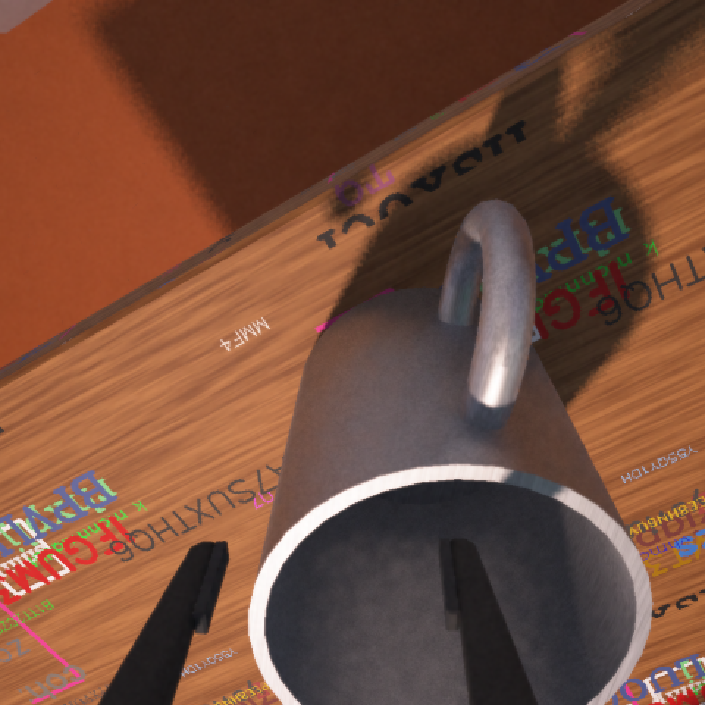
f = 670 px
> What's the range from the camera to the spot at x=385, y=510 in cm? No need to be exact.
22 centimeters.
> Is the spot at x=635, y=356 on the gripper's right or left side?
Right.
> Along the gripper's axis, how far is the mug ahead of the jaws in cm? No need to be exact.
6 centimeters.
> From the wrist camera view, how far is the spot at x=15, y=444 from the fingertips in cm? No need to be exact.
15 centimeters.
